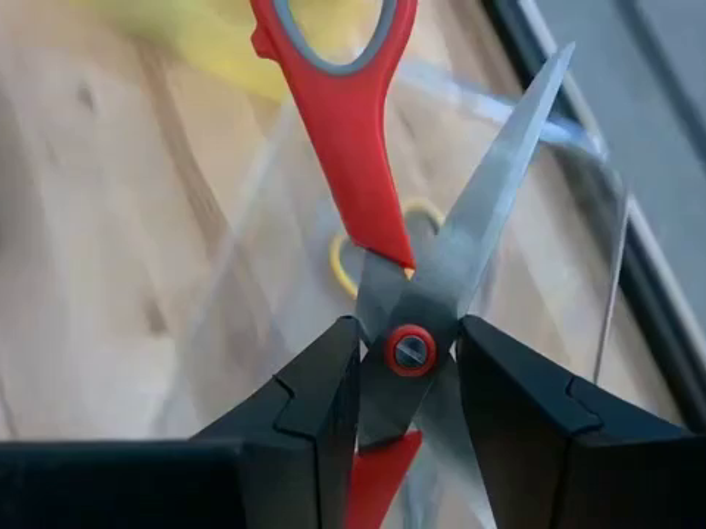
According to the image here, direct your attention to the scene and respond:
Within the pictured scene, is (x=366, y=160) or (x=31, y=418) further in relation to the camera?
(x=31, y=418)

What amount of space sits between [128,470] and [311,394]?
3.6 cm

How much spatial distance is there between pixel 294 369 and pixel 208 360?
206mm

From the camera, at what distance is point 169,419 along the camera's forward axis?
0.260 meters

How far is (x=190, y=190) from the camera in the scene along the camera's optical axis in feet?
0.954

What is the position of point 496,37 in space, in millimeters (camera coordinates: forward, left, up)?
(347, -106, 168)

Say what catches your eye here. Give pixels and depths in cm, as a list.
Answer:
- red-handled scissors [347,132]: 10.6 cm

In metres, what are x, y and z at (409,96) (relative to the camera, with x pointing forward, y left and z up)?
(0.326, -0.039, 0.115)

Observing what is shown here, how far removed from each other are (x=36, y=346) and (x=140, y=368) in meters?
0.055

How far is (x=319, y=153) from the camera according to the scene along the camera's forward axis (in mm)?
107

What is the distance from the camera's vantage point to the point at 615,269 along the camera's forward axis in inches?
12.04

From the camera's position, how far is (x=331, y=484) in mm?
67

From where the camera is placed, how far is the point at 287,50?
10.6cm

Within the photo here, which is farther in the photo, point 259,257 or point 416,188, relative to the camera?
point 416,188

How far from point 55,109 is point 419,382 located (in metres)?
0.295

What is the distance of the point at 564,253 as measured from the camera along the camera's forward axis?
31.4 cm

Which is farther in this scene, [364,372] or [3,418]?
[3,418]

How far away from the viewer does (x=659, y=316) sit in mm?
297
